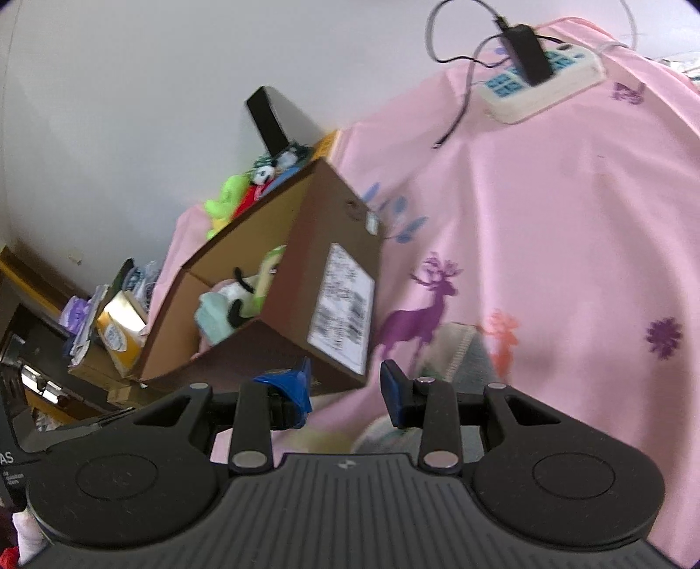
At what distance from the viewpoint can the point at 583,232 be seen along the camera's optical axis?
0.646 feet

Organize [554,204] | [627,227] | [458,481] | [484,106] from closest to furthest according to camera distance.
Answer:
[458,481] → [627,227] → [554,204] → [484,106]

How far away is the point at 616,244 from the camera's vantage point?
6.74 inches

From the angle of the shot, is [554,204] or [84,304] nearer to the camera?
[554,204]

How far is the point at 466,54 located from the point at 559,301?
0.566 metres

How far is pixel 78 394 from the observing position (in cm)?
251.9

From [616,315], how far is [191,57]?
2.840 feet

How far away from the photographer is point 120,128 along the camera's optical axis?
71.9 centimetres

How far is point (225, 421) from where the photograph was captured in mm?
85

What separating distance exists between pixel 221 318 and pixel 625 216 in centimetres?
37.5

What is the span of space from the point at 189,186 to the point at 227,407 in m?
0.987

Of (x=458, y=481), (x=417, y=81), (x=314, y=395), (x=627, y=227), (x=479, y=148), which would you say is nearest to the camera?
(x=458, y=481)

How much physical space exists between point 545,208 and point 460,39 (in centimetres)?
47.8

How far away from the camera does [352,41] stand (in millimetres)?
517

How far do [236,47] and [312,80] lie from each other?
0.192 metres

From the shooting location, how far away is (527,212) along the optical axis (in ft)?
0.800

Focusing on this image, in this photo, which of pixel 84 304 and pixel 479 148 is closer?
pixel 479 148

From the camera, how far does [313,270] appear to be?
0.248 m

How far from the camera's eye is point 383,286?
1.039 ft

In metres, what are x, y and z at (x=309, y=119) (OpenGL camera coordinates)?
(-0.091, 0.382, -0.680)

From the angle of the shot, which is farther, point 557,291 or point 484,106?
point 484,106

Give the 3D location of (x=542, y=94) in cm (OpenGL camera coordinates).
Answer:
(22.0, 21.8, -27.7)

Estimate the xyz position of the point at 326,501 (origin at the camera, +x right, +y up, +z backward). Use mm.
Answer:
(-4, -36, -47)
